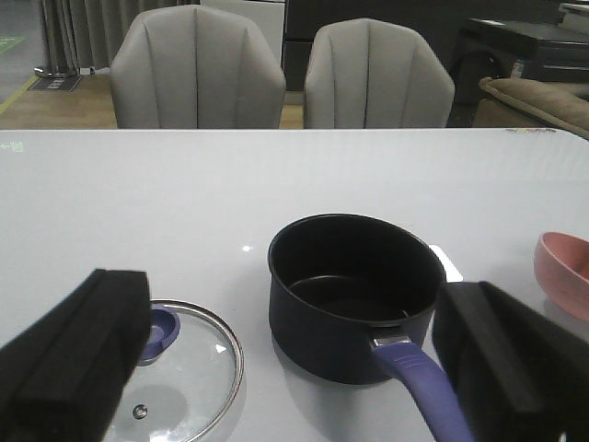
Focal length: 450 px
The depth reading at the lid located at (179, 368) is 16.5 inches.
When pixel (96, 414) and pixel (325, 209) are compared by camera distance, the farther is pixel (325, 209).
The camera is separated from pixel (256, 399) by 15.6 inches.
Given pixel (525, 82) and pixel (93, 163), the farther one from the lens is pixel (525, 82).
